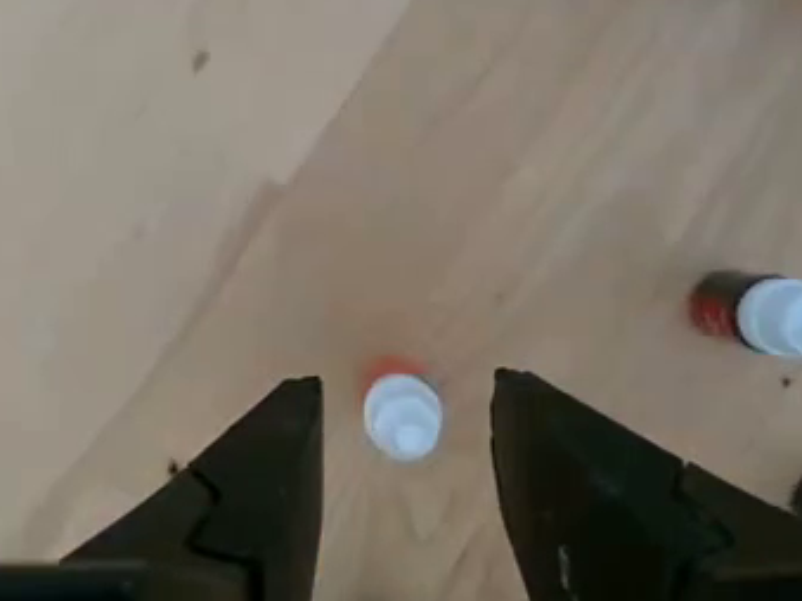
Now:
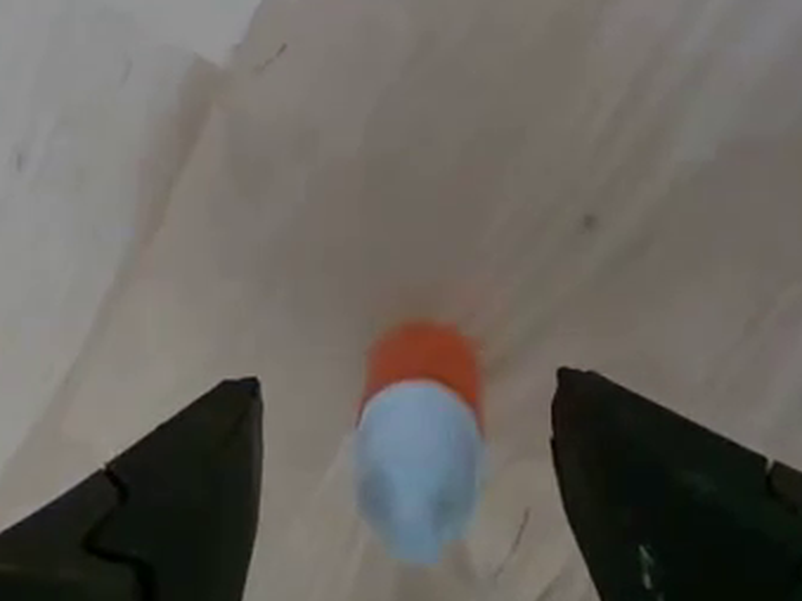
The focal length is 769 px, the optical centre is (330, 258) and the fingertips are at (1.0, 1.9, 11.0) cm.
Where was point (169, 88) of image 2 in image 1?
[244, 197]
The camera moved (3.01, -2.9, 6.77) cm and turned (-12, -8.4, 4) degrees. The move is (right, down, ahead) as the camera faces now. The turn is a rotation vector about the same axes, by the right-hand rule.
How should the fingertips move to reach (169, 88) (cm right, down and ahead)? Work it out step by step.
In image 1: (244, 197)
Lens distortion: small
With the camera's turn undone = (244, 197) rotated by (12, 8.4, -4) degrees = (346, 33)
Disparity in x = 346 - 169 = 177 px
Pixels from centre = 346 - 330 = 16 px
Depth = (focal length * move right - pixels from centre * move ahead) / disparity = (769 * 3.01 - 16 * 6.77) / 177 = (2314.69 - 108.32) / 177 = 2206.37 / 177 = 12.5 cm
Right of the camera = (x - centre x) * depth / focal length = (169 - 330) * 12.5 / 769 = -2.6 cm
Down from the camera = (y - centre y) * depth / focal length = (88 - 258) * 12.5 / 769 = -2.8 cm
From the fingertips = (right, down, depth) - fingertips = (-2.6, -2.8, 12.5) - (1.0, 1.9, 11.0) = (-3.6, -4.7, 1.5) cm
Between the fingers? no
